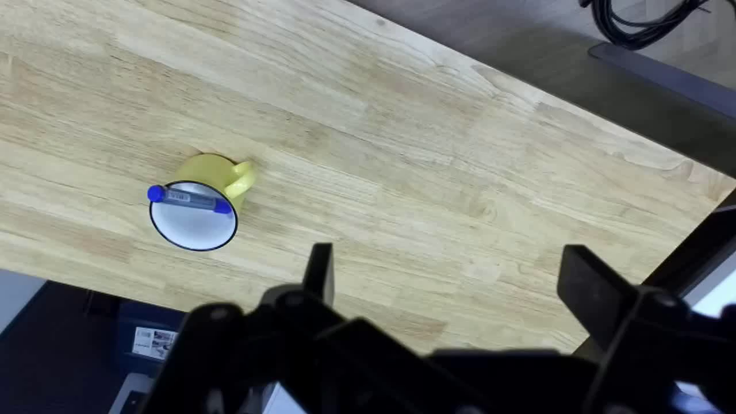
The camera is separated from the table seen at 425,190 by fifty-eight centimetres.
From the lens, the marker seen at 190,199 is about forty-six centimetres away.
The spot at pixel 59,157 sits fifty-two centimetres from the camera.
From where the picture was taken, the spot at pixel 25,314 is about one hundred twelve centimetres away.
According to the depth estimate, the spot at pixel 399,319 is seventy-one centimetres from the camera.
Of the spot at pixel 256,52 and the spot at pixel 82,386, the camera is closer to the spot at pixel 256,52.
